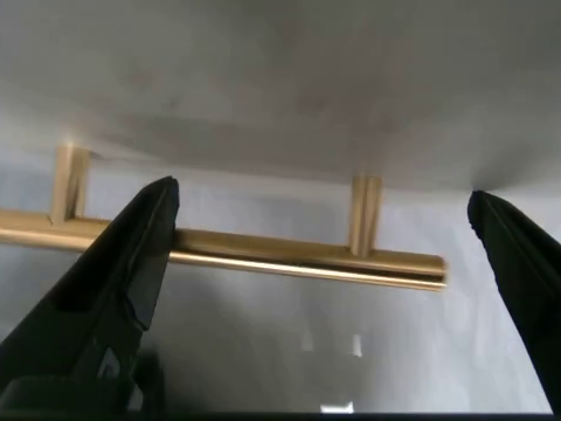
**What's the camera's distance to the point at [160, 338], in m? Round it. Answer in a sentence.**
From the viewpoint of this photo, the point at [160, 338] is 0.50 meters away.

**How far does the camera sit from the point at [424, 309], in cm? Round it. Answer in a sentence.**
From the lens, the point at [424, 309] is about 47 centimeters away.

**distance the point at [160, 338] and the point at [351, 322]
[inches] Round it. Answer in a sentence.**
The point at [160, 338] and the point at [351, 322] sit about 10 inches from each other.

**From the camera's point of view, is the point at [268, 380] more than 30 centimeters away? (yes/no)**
Yes.

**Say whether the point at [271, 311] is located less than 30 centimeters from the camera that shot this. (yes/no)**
No.

